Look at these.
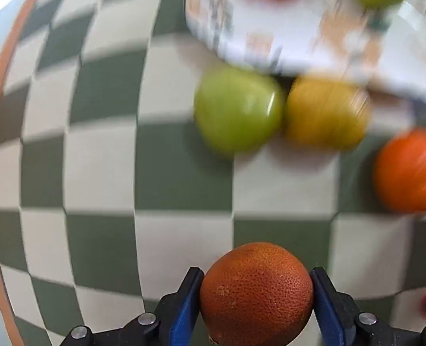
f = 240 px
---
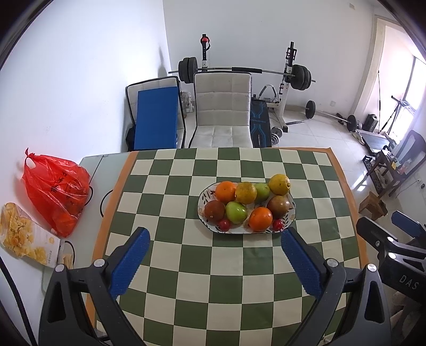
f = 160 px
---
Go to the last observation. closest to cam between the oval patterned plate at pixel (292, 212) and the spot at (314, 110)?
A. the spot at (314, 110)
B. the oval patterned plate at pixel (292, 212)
B
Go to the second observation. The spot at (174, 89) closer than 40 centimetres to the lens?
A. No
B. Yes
A
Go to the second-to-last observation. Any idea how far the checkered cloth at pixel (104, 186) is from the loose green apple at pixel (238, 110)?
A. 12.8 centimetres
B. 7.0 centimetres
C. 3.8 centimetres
A
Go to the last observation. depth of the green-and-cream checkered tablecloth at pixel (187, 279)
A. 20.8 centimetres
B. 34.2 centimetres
B
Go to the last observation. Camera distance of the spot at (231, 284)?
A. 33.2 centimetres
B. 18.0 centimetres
A
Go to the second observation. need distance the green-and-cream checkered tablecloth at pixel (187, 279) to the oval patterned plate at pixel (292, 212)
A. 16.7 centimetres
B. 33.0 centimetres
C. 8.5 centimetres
B
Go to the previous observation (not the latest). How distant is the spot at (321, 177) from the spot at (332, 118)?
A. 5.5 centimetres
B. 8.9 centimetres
A
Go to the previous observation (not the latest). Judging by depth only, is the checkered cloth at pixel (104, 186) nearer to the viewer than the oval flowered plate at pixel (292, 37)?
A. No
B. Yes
A
